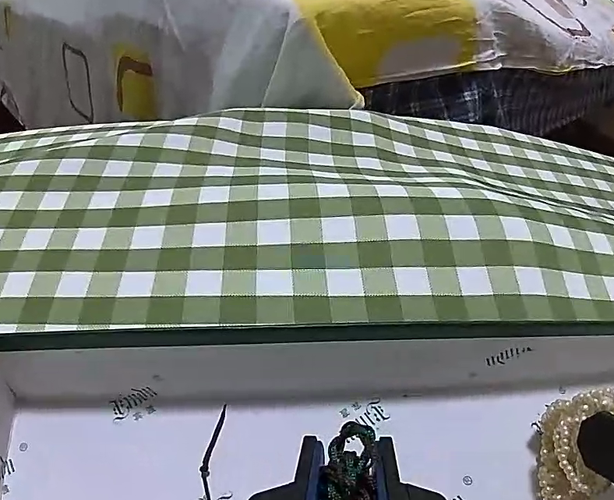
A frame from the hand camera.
Input: need distance the spot at <297, 54> to the spot at <581, 292>
Report lengths in m.
Output: I get 0.237 metres.
Input: need distance the spot at <546, 473> to the spot at <459, 46>
Report lengths in m.
Output: I get 0.403 metres.
Input: need distance the spot at <119, 473> to the spot at <325, 5>
Report lengths in m.
Output: I get 0.315 metres.
